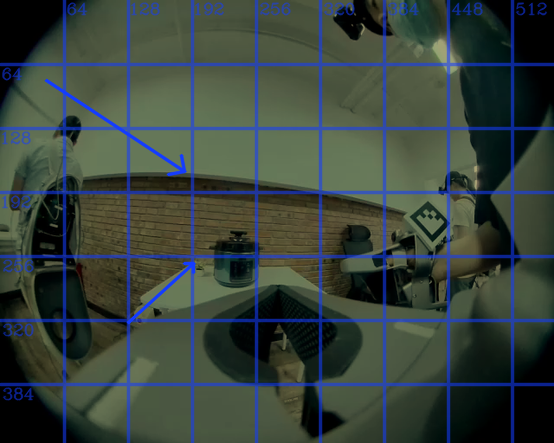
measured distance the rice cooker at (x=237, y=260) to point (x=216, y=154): 79.5cm
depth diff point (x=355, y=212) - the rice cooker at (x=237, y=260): 79.6cm
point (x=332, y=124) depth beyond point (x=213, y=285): 66.9cm
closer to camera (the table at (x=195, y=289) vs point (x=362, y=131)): the table at (x=195, y=289)
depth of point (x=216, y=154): 87.6cm
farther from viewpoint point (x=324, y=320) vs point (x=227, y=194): point (x=227, y=194)
